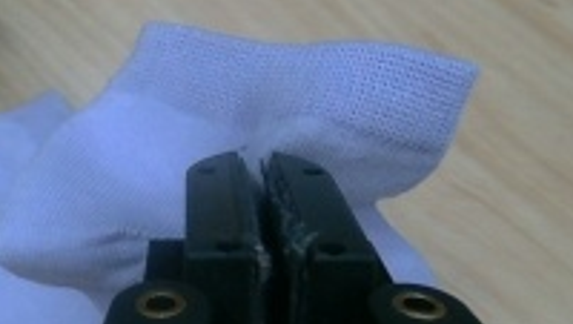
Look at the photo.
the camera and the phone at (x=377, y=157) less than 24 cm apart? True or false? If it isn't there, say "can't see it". can't see it
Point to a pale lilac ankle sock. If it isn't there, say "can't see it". (x=259, y=124)
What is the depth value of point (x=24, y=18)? About 23.7 cm
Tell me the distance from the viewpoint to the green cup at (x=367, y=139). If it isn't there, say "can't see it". can't see it
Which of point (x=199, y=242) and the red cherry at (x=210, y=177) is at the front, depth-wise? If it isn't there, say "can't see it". can't see it
